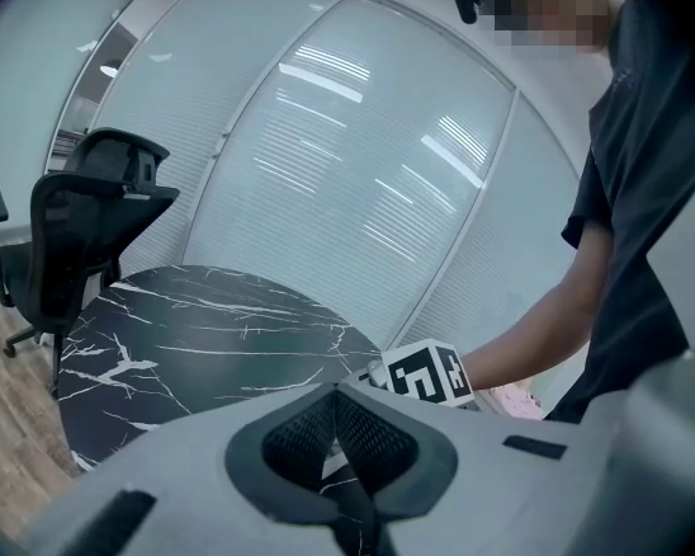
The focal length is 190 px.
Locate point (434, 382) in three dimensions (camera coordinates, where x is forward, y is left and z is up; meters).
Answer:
(0.151, -0.079, -0.092)

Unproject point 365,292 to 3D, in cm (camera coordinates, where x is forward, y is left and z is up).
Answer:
(84.5, -8.2, -6.4)

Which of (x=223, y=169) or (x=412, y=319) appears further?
(x=412, y=319)

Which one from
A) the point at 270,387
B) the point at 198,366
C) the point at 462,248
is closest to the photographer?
the point at 198,366

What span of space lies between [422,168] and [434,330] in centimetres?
78.0

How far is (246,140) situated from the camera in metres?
0.633

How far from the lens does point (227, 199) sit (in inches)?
26.67

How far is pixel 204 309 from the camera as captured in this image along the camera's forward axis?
0.367 meters

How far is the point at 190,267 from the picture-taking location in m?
0.484

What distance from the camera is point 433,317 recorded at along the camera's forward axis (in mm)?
922

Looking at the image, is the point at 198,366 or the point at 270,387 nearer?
the point at 198,366

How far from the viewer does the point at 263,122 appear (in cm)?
62.6

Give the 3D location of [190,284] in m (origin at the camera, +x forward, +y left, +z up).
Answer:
(0.409, 0.407, -0.013)

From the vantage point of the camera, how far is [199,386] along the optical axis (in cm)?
20.9

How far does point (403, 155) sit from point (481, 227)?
508 mm

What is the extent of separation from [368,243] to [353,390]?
2.429 feet

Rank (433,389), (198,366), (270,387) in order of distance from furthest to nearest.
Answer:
(270,387)
(198,366)
(433,389)

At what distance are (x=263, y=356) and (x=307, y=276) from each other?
18.75 inches

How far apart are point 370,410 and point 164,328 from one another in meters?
0.386

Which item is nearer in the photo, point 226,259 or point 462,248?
point 226,259

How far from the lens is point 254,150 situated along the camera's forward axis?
25.56 inches

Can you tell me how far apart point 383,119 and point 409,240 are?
532 mm

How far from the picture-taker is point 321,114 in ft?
2.146
